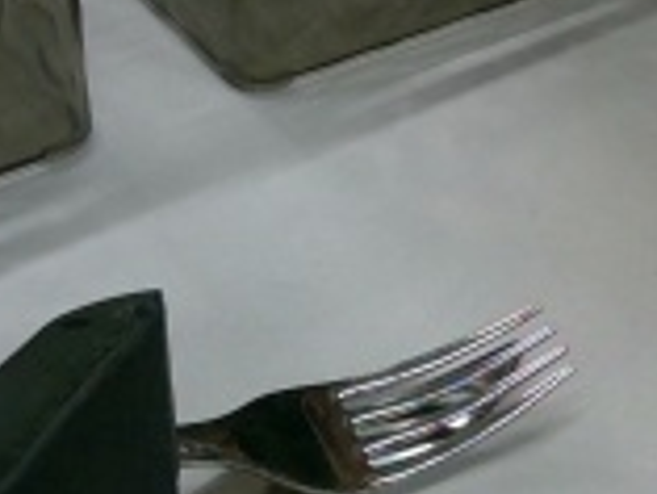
Looking at this photo, would you say the spot at pixel <73, 370> is nearer to the camera than the fork near <433, 403>? True or false? True.
Looking at this photo, would you say the spot at pixel <433, 14> is nearer to the camera than the spot at pixel <43, 69>? True or false? False.
Looking at this photo, would you say the spot at pixel <228, 475> is nearer to the camera than the spot at pixel <646, 324>? True or false? True.
What distance is there between the fork near <433, 403> and the spot at pixel <228, 475> in inches? About 1.6 inches.
Say the depth of the spot at pixel <136, 286>. Measure in inches. About 7.5 inches.
how far the spot at pixel <136, 286> from the spot at pixel <73, 370>
Measure in inches. About 4.3 inches.
depth of the spot at pixel <182, 332>
Measure in inches. About 7.2 inches.
How far off is the spot at pixel <646, 324> from the spot at pixel <43, 69> in inches? About 5.5 inches.
